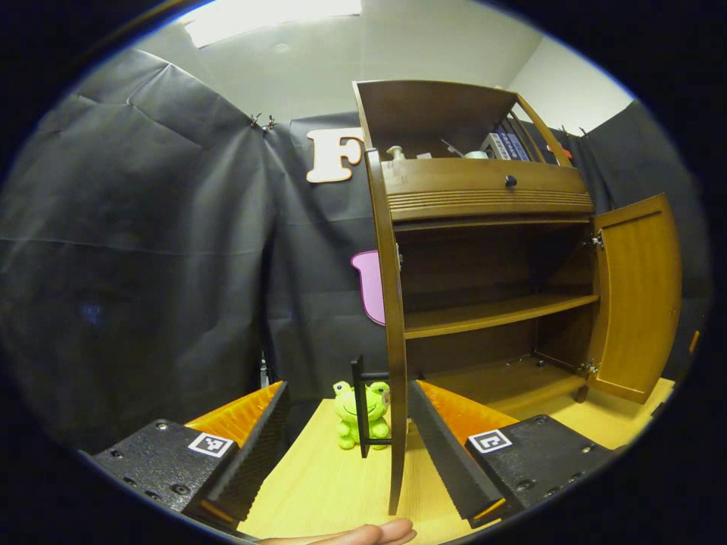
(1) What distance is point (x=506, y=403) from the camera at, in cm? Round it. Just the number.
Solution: 47
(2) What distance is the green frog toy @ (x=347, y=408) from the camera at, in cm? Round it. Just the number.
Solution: 48
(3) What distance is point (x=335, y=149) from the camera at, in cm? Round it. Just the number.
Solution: 87
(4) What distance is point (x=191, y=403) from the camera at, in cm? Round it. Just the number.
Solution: 36
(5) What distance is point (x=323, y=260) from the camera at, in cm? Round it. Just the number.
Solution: 83
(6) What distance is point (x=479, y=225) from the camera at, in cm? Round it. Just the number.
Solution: 43
